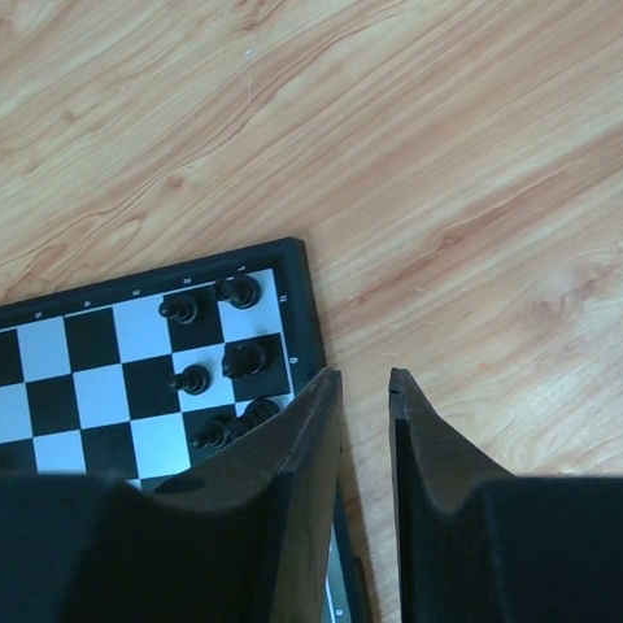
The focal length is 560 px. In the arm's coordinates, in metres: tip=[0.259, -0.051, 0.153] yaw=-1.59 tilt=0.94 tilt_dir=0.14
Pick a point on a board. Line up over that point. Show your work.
Board: at (73, 356)
Going straight down, the gripper lands at: (433, 362)
Offset right in the image: about -0.199 m
Offset up in the image: about 0.001 m
Image right, in the arm's axes = (cos(yaw), sin(yaw)) = (cos(-1.59), sin(-1.59)) = (-0.019, -1.000)
Image up, in the arm's axes = (-sin(yaw), cos(yaw)) = (1.000, -0.019)
Move = offset right * image right + offset up * image up = -0.199 * (-0.019, -1.000) + 0.001 * (1.000, -0.019) = (0.005, 0.199) m
New position = tip + move = (0.259, -0.051) + (0.005, 0.199) = (0.264, 0.148) m
Length of the move = sqrt(0.005^2 + 0.199^2) = 0.199 m
Lined up before moving (within 0.02 m)? 0.199 >= 0.02, so no
